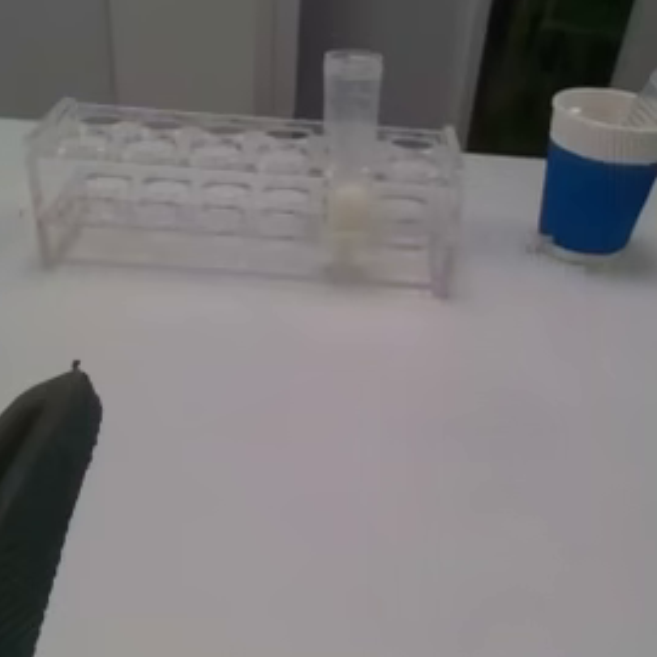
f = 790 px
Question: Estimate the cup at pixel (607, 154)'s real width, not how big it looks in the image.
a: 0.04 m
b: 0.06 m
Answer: b

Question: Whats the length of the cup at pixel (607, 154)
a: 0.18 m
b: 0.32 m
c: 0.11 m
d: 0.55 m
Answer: c

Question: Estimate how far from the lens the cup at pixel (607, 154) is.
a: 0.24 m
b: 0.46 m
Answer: b

